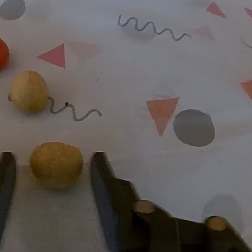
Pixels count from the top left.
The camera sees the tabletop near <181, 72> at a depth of 190 mm.
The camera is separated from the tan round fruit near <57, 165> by 119 mm.
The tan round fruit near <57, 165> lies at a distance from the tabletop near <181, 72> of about 120 mm.
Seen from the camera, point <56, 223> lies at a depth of 121 mm.
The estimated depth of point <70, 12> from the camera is 216 mm.
